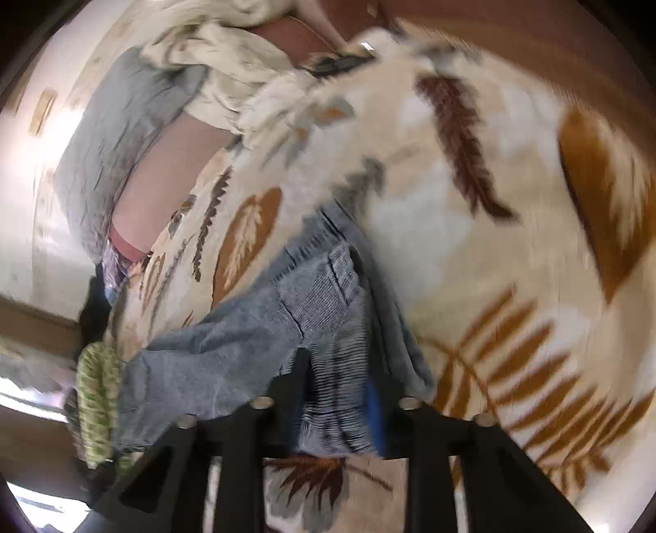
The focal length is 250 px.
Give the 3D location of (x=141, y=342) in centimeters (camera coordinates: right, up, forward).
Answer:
(-45.3, -12.7, 46.2)

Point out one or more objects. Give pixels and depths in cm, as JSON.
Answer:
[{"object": "pants", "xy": [254, 332], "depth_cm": 20.6}]

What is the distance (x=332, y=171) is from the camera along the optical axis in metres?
0.239

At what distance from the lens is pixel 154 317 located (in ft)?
1.419

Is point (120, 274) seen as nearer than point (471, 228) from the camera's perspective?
No

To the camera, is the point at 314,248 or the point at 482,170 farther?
the point at 314,248

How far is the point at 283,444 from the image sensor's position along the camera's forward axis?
6.5cm

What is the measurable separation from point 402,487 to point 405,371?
0.083 metres

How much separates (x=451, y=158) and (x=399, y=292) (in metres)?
0.117

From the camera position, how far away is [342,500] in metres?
0.136

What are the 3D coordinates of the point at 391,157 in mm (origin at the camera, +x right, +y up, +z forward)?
(54, 119, 201)

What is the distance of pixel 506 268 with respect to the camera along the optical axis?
0.122 metres

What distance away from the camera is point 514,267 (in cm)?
11.9

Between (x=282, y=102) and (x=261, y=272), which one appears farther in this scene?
(x=282, y=102)

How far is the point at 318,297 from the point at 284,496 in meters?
0.179

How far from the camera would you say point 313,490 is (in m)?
0.151

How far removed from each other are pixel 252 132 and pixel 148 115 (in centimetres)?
26.7

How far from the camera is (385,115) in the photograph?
0.717 feet
